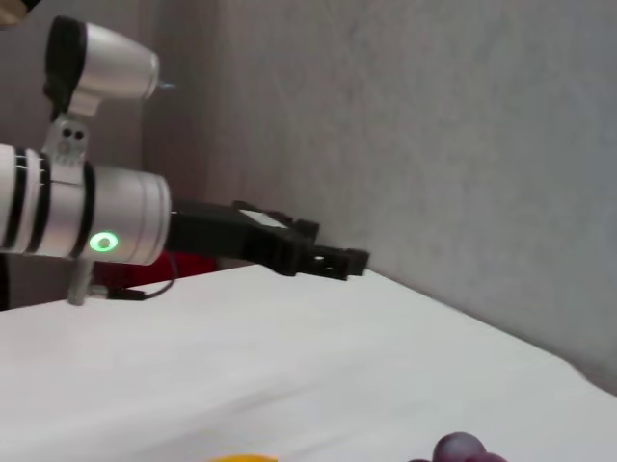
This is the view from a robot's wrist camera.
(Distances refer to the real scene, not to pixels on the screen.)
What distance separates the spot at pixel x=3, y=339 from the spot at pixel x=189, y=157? 71.9 cm
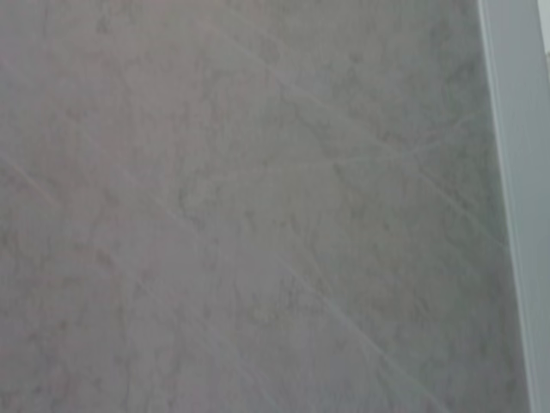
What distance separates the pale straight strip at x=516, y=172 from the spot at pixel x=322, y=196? 20.3 cm
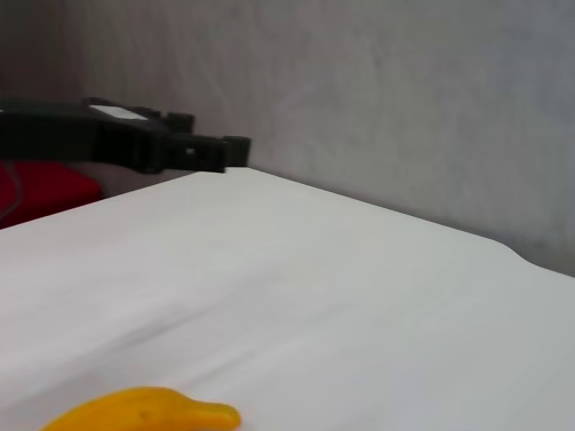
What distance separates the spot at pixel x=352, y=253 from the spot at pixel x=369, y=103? 17.4 cm
